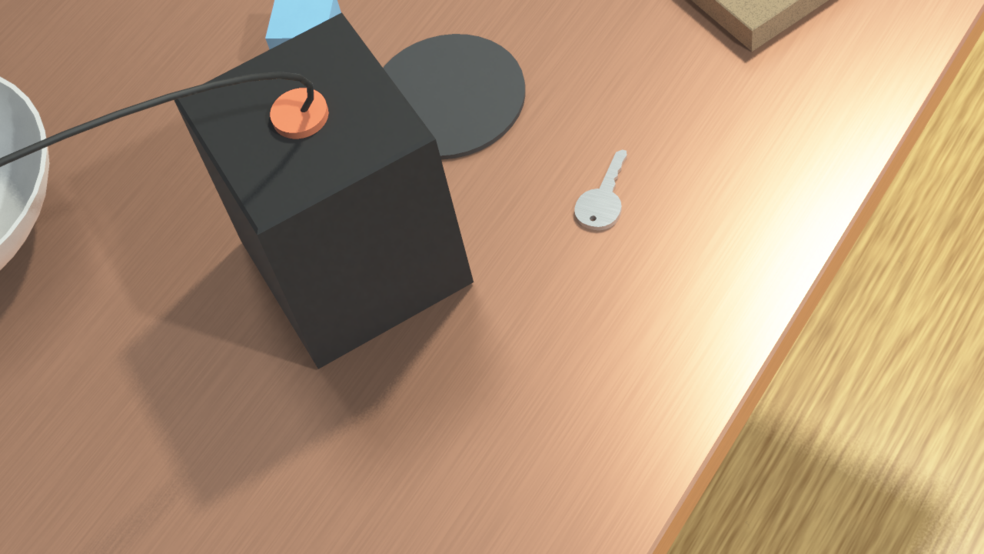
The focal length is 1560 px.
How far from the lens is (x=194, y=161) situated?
989mm

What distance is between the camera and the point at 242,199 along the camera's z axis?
0.79 metres

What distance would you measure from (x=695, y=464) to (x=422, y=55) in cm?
33.9

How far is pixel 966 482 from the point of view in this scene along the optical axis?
4.944 feet

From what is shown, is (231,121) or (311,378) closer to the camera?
(231,121)

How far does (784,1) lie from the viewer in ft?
3.18

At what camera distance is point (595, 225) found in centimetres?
91.6

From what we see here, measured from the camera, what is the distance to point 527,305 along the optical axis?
2.940ft

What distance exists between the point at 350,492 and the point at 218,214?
0.22 meters

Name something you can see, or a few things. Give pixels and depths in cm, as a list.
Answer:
- key (602, 199): 92.5 cm

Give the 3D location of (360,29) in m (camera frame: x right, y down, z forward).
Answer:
(-0.087, -0.164, 1.033)

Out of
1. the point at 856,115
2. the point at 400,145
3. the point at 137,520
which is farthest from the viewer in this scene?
the point at 856,115

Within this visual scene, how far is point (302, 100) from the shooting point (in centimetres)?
81.3

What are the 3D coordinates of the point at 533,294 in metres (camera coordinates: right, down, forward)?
(0.024, 0.010, 0.900)

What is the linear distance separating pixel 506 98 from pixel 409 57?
0.249 feet

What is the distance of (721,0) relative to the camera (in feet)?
3.20

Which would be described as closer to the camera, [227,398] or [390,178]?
[390,178]

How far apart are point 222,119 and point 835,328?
0.95m
